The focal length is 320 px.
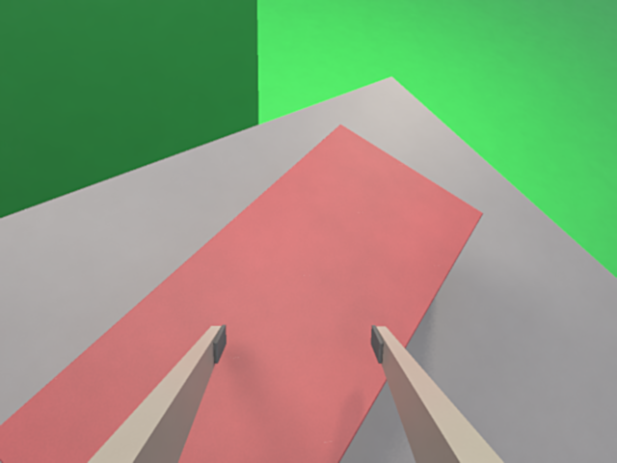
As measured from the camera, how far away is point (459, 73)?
1.486 metres

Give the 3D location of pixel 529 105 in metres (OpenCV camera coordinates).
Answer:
(0.976, -0.555, 1.430)

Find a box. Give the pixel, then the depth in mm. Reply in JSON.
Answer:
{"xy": [278, 313], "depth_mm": 163}

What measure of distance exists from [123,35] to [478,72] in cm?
154.5

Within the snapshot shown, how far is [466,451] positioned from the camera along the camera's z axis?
0.241 feet

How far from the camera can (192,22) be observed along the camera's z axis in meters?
0.528

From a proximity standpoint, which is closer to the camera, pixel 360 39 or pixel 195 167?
pixel 195 167

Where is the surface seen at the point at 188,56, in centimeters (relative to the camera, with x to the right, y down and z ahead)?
(-21.0, -30.6, 56.7)

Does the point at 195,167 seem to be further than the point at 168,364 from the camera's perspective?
Yes

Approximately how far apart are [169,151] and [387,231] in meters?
0.641

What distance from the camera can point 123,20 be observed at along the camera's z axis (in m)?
0.472

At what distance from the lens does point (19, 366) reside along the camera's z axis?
0.190m

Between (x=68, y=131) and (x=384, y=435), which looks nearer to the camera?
(x=384, y=435)

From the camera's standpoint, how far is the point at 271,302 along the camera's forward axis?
0.544 feet

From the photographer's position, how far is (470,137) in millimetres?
1276

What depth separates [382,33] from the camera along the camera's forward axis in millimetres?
1579

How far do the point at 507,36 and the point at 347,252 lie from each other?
2.120m

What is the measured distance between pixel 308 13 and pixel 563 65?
1310mm
